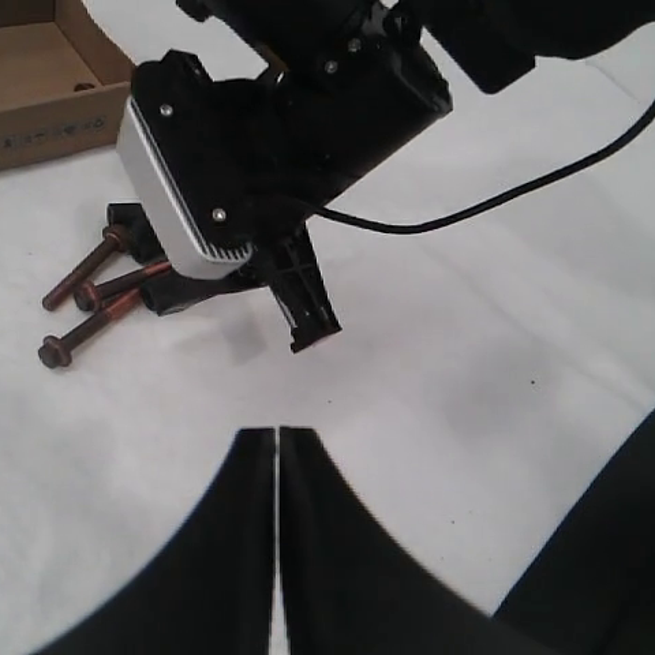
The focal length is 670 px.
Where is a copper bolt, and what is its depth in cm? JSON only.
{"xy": [115, 238], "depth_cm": 42.2}
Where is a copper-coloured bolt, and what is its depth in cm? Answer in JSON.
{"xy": [92, 294], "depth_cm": 39.0}
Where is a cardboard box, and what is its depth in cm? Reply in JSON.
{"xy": [21, 53], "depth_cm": 50.5}
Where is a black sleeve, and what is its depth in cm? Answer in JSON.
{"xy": [549, 27], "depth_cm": 21.7}
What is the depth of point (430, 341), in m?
0.45
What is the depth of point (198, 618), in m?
0.06
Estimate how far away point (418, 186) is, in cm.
54.4
